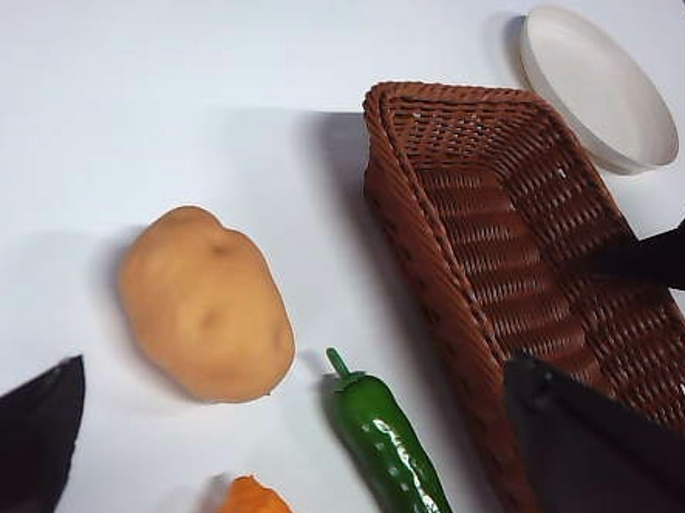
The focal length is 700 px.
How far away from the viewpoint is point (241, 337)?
290 mm

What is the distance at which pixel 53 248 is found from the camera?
0.330 m

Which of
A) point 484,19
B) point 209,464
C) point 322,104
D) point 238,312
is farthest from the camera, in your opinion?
point 484,19

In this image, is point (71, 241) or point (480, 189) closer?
point (71, 241)

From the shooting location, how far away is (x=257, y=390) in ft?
0.981

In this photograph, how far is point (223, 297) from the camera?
11.46 inches

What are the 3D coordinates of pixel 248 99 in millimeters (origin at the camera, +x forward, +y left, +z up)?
(453, 62, 103)

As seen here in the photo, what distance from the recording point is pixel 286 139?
0.453 m

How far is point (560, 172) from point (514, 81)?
184 mm

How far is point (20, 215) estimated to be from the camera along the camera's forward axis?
329 millimetres

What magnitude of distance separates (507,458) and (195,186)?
0.717ft

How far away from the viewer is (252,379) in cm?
29.4

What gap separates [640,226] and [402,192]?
33.9cm

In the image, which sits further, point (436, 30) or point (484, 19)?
point (484, 19)

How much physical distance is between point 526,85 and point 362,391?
1.399ft

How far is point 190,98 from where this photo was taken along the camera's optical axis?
425 millimetres

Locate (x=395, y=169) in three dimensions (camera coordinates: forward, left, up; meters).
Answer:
(0.394, -0.029, 0.049)

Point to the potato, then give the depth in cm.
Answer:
(204, 305), 28.7 cm
